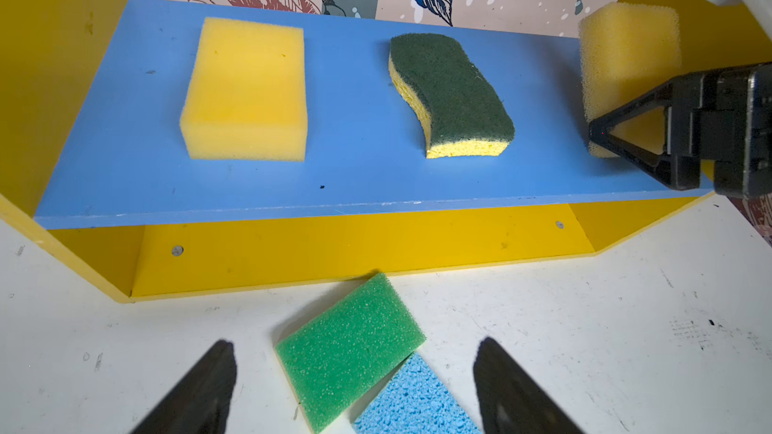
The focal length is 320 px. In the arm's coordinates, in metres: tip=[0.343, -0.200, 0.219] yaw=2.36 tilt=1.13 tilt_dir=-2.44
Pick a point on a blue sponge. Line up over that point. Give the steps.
Blue sponge: at (412, 423)
Spot straight below the gripper: (303, 403)
Gap right in the picture: about 0.086 m
Gap up in the picture: about -0.012 m
Picture right, in the arm's axes = (cos(yaw), sin(yaw)) = (cos(2.36), sin(2.36)) = (-0.710, 0.704)
Picture up, in the arm's axes = (-sin(yaw), cos(yaw)) = (-0.704, -0.710)
Move = gap right * picture right + gap up * picture up = 0.086 * (-0.710, 0.704) + (-0.012) * (-0.704, -0.710) = (-0.053, 0.069) m
Goal = tip + move = (0.343, -0.200) + (-0.053, 0.069) = (0.290, -0.131) m
Length of the move = sqrt((-0.053)^2 + 0.069^2) = 0.087 m
Lined up before moving (within 0.02 m)? 0.087 >= 0.02, so no
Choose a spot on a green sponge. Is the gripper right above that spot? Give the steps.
Green sponge: at (349, 347)
Spot straight below the gripper: (303, 403)
Gap right in the picture: about 0.035 m
Gap up in the picture: about 0.036 m
Picture right, in the arm's axes = (cos(yaw), sin(yaw)) = (cos(2.36), sin(2.36)) = (-0.710, 0.704)
Picture up, in the arm's axes = (-sin(yaw), cos(yaw)) = (-0.704, -0.710)
Move = gap right * picture right + gap up * picture up = 0.035 * (-0.710, 0.704) + 0.036 * (-0.704, -0.710) = (-0.050, -0.001) m
Goal = tip + move = (0.343, -0.200) + (-0.050, -0.001) = (0.293, -0.201) m
Length of the move = sqrt((-0.050)^2 + (-0.001)^2) = 0.050 m
Lined up (within 0.02 m)? 0.050 >= 0.02, so no
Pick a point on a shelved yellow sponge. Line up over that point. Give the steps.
Shelved yellow sponge: at (246, 103)
Spot straight below the gripper: (303, 403)
Gap right in the picture: about -0.057 m
Gap up in the picture: about 0.130 m
Picture right, in the arm's axes = (cos(yaw), sin(yaw)) = (cos(2.36), sin(2.36)) = (-0.710, 0.704)
Picture up, in the arm's axes = (-sin(yaw), cos(yaw)) = (-0.704, -0.710)
Move = gap right * picture right + gap up * picture up = -0.057 * (-0.710, 0.704) + 0.130 * (-0.704, -0.710) = (-0.051, -0.132) m
Goal = tip + move = (0.343, -0.200) + (-0.051, -0.132) = (0.292, -0.332) m
Length of the move = sqrt((-0.051)^2 + (-0.132)^2) = 0.142 m
Lined up before moving (within 0.02 m)? 0.142 >= 0.02, so no
